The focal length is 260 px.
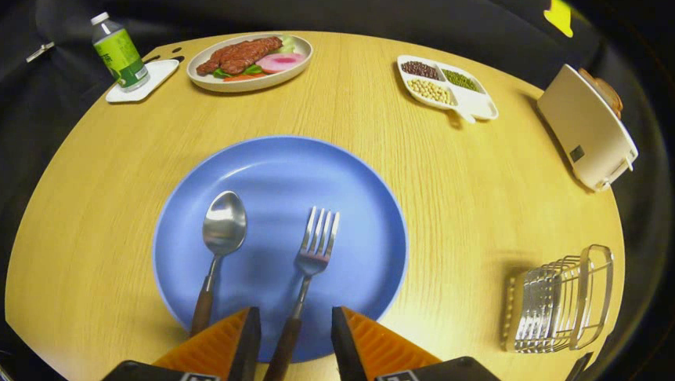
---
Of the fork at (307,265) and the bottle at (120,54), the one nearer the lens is the fork.
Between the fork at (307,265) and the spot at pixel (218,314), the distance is 8.8 centimetres.
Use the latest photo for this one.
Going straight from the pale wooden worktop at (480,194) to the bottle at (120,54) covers 60.5 centimetres.
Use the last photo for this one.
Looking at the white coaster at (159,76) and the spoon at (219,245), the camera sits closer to the spoon.
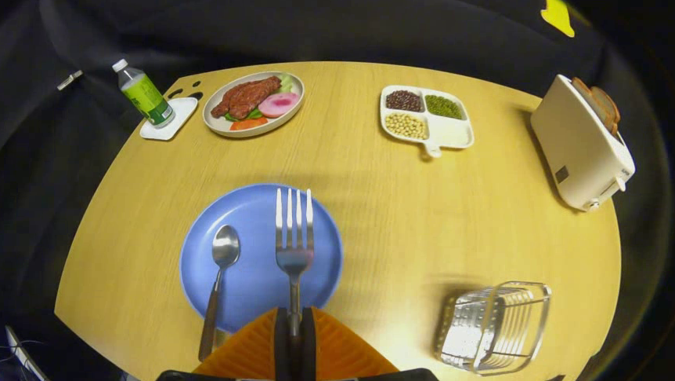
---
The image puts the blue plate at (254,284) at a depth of 27.8 centimetres.
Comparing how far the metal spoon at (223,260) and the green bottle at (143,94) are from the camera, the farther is the green bottle.
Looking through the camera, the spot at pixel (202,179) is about 38.6 centimetres away.
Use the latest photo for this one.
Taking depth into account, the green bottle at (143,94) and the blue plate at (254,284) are 49.9 centimetres apart.
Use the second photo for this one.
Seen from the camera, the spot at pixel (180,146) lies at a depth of 44.2 centimetres.
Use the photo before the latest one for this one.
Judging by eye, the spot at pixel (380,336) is 10.4 centimetres from the camera.
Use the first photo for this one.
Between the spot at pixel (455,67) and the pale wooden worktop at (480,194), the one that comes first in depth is the pale wooden worktop at (480,194).
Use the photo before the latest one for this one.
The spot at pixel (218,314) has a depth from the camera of 16.6 centimetres.
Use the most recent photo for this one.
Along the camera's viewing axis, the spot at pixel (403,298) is 26.4 centimetres out.
